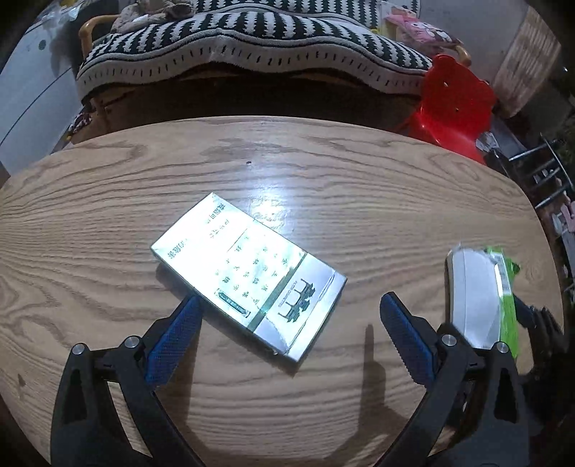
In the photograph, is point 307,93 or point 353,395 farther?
point 307,93

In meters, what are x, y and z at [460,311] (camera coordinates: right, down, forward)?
(0.133, 0.061, 0.124)

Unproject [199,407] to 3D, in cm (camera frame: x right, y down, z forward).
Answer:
(-4.9, 9.7, 8.6)

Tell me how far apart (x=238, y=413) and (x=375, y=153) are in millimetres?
240

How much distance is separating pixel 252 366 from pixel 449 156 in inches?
13.03

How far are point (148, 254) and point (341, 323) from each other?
129 mm

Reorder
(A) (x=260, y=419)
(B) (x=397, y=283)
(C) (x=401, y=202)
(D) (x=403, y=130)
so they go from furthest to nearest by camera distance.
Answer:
(D) (x=403, y=130) > (C) (x=401, y=202) > (B) (x=397, y=283) > (A) (x=260, y=419)

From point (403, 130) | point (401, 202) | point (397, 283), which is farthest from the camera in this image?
point (403, 130)

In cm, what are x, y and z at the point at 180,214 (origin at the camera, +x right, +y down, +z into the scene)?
(-7.5, -1.3, 14.0)

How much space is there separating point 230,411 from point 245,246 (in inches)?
3.79

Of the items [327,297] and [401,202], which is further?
[401,202]

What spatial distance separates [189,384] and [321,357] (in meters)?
0.077

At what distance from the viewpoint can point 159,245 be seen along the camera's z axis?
0.362ft

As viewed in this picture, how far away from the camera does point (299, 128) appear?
7.83 inches

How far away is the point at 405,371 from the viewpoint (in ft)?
0.357

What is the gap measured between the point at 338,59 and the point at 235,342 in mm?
799

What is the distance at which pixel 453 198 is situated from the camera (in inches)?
7.62

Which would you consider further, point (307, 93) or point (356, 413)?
point (307, 93)

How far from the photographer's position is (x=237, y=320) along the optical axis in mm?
101

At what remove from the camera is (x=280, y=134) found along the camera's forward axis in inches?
7.51

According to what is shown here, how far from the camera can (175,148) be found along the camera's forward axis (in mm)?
168

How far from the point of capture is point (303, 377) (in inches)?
4.08

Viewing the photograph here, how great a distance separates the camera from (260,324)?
102 millimetres
